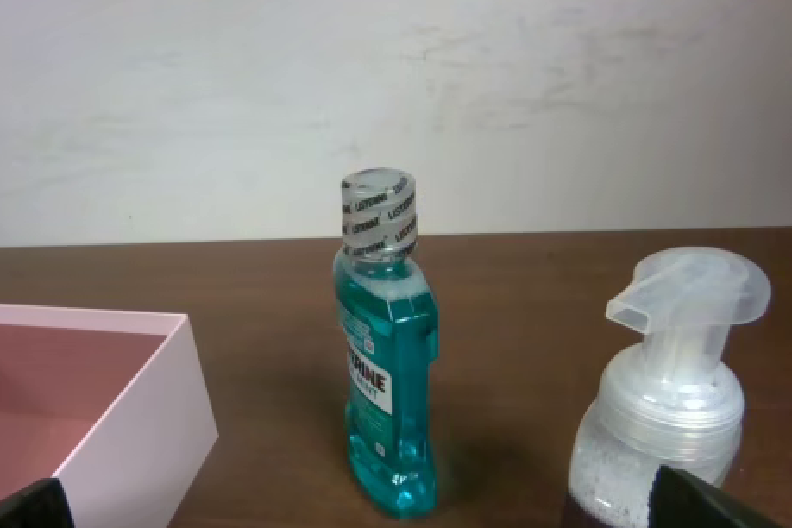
Prompt: How wide is the mouthwash bottle near (x=383, y=294) where the fingers would close on it, in millimetres? Number only.
Response: 42

